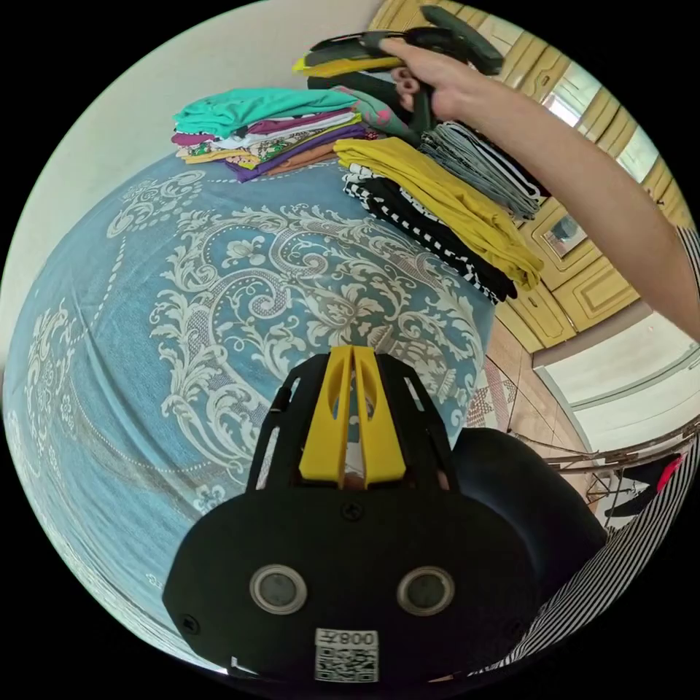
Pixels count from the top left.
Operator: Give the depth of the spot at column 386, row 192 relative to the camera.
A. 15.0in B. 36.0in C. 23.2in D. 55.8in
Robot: A
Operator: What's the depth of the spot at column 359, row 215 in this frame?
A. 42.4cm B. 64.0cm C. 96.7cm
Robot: A
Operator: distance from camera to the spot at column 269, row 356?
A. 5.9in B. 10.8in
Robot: B
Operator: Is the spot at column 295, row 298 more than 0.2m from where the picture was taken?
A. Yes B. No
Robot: A
